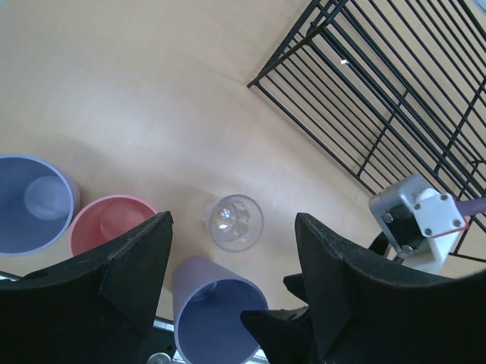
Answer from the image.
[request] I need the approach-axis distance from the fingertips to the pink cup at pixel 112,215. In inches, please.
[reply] 4.2 in
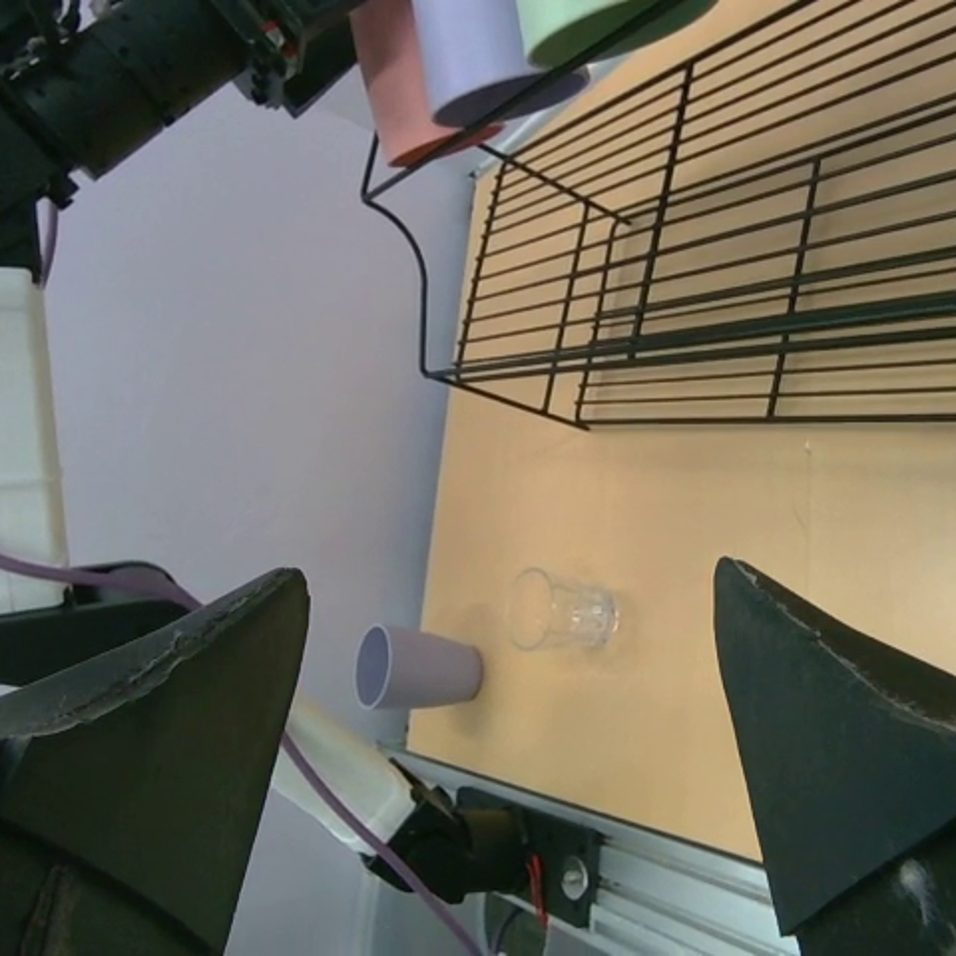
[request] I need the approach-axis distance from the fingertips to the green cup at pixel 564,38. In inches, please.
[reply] 11.1 in
